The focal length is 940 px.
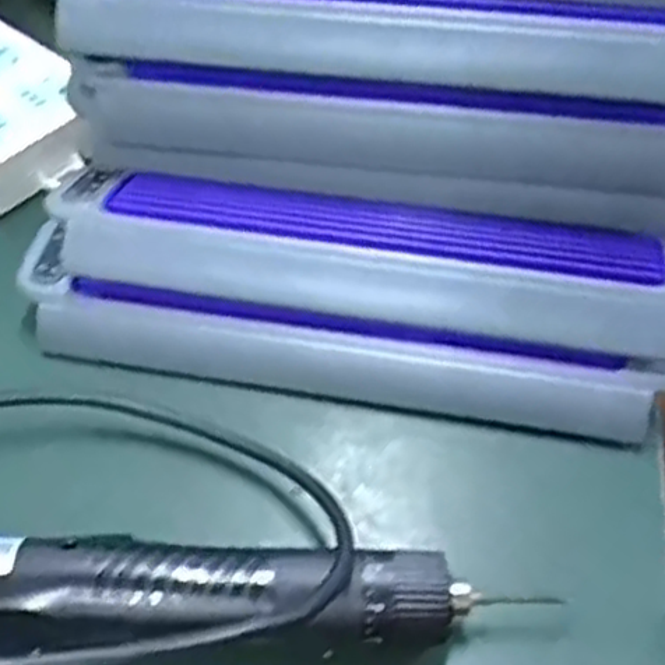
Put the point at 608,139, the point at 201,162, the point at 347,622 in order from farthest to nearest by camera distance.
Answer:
the point at 201,162 > the point at 608,139 > the point at 347,622

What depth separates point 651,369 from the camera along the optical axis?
1.304 ft

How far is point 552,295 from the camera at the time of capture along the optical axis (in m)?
0.405

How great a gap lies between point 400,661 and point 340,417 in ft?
0.373

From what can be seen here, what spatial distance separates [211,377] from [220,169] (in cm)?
9.9

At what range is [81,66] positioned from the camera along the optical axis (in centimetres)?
42.7

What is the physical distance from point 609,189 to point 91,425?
252 millimetres

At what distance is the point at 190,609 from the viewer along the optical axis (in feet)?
1.093

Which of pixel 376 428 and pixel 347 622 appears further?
pixel 376 428

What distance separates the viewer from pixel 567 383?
404mm

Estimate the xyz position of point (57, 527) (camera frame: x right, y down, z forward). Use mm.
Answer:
(-118, 84, 405)

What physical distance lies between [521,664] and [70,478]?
0.204 metres

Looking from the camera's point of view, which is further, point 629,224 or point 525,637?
point 629,224

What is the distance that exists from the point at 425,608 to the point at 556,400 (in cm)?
11.9

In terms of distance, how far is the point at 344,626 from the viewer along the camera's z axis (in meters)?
0.335

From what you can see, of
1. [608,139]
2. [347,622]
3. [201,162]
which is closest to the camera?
[347,622]

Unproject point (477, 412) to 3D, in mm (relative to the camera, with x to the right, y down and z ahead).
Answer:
(63, 35, 414)

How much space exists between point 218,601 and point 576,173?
0.232 m

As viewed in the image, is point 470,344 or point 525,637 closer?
point 525,637

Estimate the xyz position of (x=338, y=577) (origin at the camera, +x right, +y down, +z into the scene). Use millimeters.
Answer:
(2, 86, 331)

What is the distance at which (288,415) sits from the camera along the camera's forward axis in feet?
1.381

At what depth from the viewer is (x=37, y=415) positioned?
16.57 inches

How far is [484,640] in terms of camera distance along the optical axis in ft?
1.178
